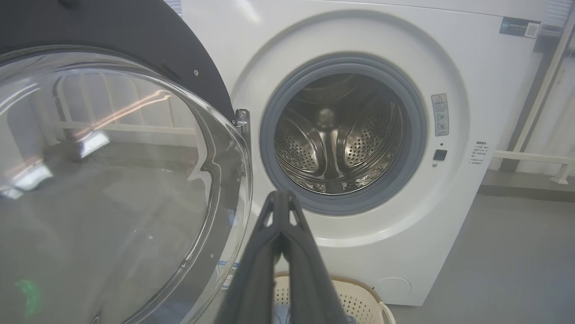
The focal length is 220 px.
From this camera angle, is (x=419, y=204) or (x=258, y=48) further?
(x=419, y=204)

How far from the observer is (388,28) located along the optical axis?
35.0 centimetres

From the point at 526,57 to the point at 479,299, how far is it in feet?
2.179

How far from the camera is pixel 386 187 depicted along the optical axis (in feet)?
1.537

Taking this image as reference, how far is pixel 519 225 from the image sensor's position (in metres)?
0.961

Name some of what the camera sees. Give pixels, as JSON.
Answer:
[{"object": "drum", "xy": [336, 144]}]

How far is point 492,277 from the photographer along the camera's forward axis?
689mm

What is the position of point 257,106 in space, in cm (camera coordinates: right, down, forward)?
(-5.3, -9.3, 41.4)

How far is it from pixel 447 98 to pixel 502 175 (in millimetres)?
1434

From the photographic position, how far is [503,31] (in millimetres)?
328

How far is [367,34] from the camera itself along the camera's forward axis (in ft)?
1.170

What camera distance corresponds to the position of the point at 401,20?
33.8cm

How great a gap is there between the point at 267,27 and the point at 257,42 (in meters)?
0.028

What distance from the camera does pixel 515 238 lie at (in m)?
0.878

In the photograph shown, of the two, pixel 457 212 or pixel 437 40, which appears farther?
pixel 457 212

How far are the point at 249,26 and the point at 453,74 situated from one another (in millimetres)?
346

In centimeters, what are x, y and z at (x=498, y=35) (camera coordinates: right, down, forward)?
(33.6, -19.2, 33.1)
